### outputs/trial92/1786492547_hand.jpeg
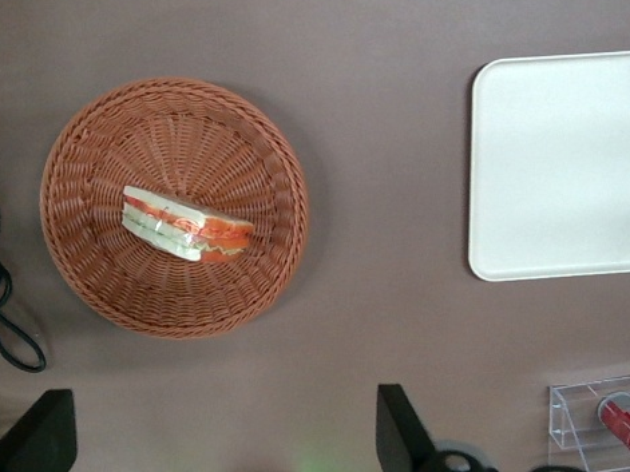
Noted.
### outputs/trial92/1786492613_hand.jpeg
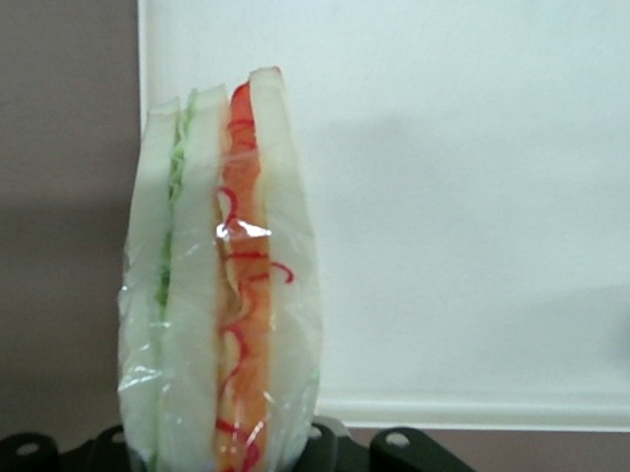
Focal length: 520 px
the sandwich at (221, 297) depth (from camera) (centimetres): 11
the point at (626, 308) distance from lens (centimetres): 30
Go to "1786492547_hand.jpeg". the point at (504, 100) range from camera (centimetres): 60
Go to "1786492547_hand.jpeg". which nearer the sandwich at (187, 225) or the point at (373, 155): sandwich at (187, 225)
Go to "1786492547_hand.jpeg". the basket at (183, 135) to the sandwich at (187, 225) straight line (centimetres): 13
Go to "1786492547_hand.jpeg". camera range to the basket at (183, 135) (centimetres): 58
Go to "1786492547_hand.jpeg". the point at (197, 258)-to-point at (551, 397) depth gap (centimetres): 20
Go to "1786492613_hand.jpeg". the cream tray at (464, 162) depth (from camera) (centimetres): 27
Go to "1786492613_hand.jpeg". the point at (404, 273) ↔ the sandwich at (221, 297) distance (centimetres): 19
